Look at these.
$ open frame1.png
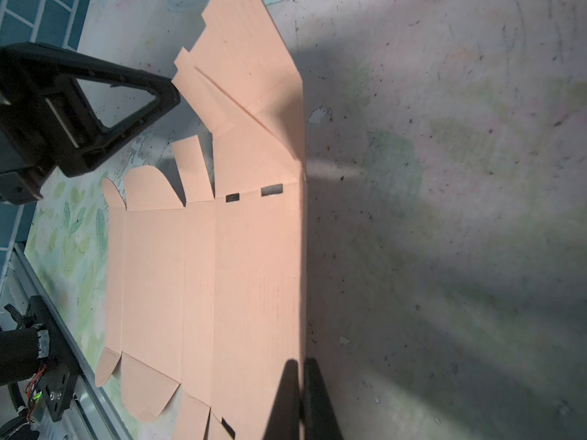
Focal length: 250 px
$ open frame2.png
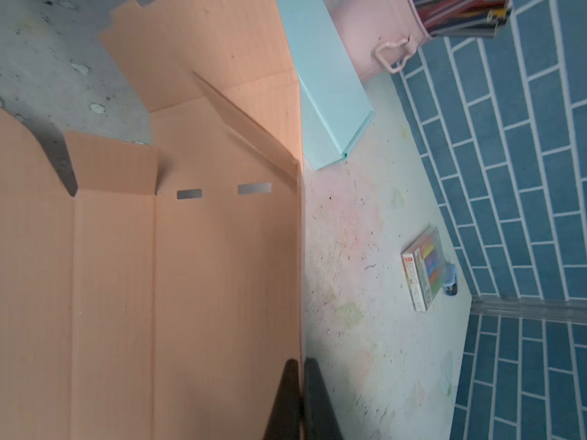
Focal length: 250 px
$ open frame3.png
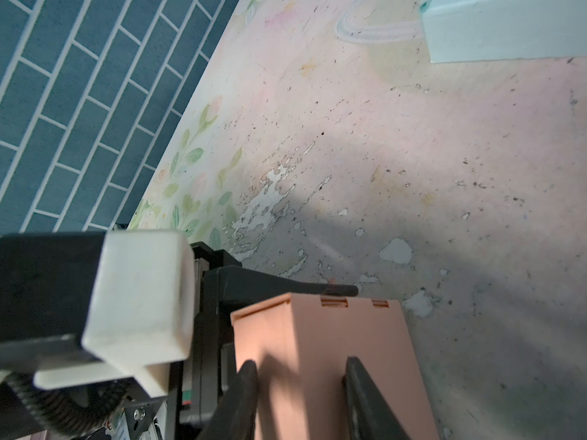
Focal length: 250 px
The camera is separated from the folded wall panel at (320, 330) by 95 mm.
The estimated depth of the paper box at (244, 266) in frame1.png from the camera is 147 mm.
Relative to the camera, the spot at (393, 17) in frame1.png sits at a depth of 157 mm.
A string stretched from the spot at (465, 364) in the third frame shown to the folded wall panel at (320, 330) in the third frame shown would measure 100 mm.
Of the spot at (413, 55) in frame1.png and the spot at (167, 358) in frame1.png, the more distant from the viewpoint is the spot at (167, 358) in frame1.png.
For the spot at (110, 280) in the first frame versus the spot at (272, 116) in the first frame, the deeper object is the spot at (110, 280) in the first frame.
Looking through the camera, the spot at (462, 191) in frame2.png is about 555 mm away.
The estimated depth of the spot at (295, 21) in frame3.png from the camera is 347 mm.
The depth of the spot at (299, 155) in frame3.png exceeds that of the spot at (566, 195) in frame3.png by 134 mm.
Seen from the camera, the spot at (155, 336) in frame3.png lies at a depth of 64 mm.
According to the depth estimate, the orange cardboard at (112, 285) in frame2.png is 137 mm from the camera.
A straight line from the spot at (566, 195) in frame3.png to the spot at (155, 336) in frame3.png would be 198 mm long.
